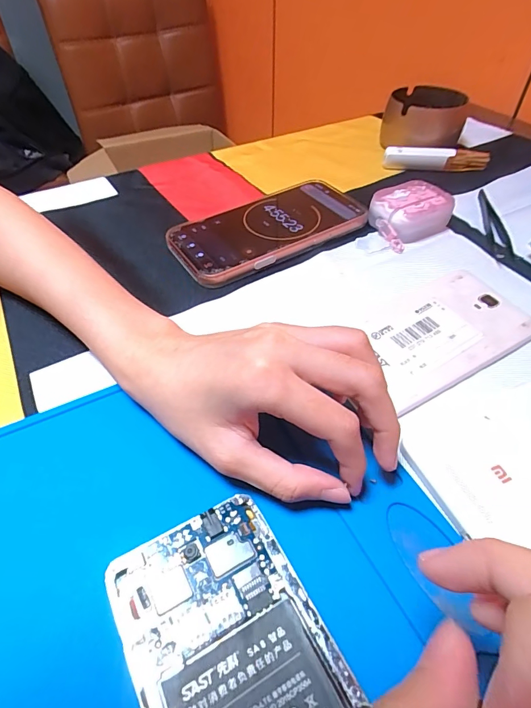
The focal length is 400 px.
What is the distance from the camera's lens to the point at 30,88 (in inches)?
42.92

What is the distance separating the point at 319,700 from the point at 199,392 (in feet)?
0.406

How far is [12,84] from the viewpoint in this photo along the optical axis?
104.4cm

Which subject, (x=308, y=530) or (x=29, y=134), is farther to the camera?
(x=29, y=134)

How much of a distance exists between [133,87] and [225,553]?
1.267 m

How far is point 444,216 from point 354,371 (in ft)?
0.788

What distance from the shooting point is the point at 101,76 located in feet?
3.390

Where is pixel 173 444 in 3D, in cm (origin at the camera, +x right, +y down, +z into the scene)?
(-5.0, 4.9, 21.6)

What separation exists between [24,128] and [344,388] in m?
1.305

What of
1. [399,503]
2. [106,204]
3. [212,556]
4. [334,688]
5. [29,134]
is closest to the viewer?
[334,688]

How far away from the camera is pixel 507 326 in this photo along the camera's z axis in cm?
26.9

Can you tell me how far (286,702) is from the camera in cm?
14.4

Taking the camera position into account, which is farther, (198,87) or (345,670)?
(198,87)

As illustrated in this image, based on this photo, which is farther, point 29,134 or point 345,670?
point 29,134

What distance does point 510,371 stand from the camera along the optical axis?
0.860ft

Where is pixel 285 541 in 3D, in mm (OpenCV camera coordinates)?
(9, 87, 187)

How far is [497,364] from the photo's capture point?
0.258 meters

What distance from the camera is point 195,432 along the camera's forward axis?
0.622ft

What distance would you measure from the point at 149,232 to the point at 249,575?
0.302 metres

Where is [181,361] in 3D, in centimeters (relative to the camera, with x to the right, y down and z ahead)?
(-4.2, 0.4, 19.9)

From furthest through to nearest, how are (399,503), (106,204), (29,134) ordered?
(29,134)
(106,204)
(399,503)

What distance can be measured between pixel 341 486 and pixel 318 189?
294 millimetres

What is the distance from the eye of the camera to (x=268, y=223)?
34.9 cm
